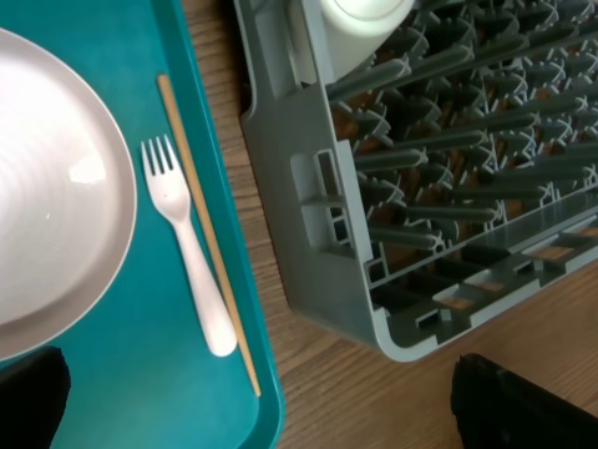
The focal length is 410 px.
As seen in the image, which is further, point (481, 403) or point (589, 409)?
point (589, 409)

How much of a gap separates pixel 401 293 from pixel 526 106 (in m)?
0.22

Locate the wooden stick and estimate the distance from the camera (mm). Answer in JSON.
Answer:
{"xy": [208, 237], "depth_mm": 276}

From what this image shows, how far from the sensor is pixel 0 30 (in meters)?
0.20

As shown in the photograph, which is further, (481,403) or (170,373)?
(170,373)

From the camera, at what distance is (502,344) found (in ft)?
1.41

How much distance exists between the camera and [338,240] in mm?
241

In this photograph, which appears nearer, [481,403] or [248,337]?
[481,403]

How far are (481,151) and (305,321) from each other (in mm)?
213

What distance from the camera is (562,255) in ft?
1.04

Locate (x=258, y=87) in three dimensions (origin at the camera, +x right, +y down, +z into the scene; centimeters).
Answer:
(-2.6, -8.6, 25.3)

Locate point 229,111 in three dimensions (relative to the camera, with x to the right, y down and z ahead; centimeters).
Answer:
(-4.9, -8.0, 28.4)

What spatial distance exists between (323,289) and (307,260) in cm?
2.2

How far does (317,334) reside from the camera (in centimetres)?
33.1

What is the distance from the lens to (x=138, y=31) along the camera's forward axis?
0.816ft

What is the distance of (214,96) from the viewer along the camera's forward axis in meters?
0.28

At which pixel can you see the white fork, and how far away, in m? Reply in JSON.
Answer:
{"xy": [188, 261], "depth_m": 0.265}

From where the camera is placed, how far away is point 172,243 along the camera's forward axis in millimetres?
268

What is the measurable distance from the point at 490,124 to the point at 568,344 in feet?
0.94
